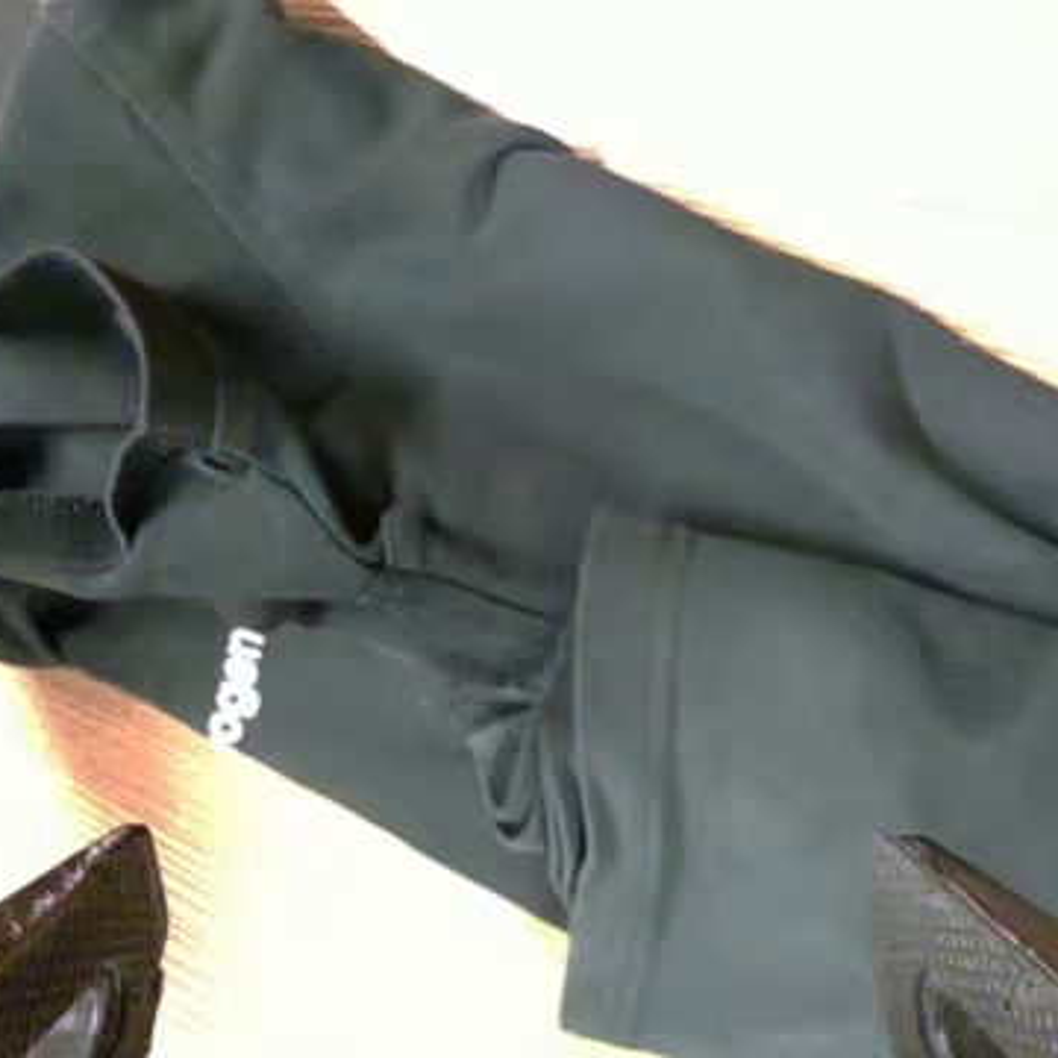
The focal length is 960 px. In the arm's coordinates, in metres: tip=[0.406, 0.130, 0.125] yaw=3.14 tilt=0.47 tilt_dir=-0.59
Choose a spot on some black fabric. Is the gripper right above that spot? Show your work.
Black fabric: pixel (724, 589)
Going straight down, the gripper lands at: (733, 630)
Offset right in the picture ~ -0.002 m
Offset up in the picture ~ 0.007 m
Picture right, in the arm's axes = (cos(yaw), sin(yaw)) = (cos(3.14), sin(3.14)) = (-1.000, 0.002)
Picture up, in the arm's axes = (-sin(yaw), cos(yaw)) = (-0.002, -1.000)
Move = offset right * picture right + offset up * picture up = -0.002 * (-1.000, 0.002) + 0.007 * (-0.002, -1.000) = (0.002, -0.007) m
Goal = tip + move = (0.406, 0.130) + (0.002, -0.007) = (0.408, 0.123) m
Distance to move = sqrt(0.002**2 + (-0.007)**2) = 0.007 m
Lined up (within 0.02 m)? 0.007 < 0.02, so yes
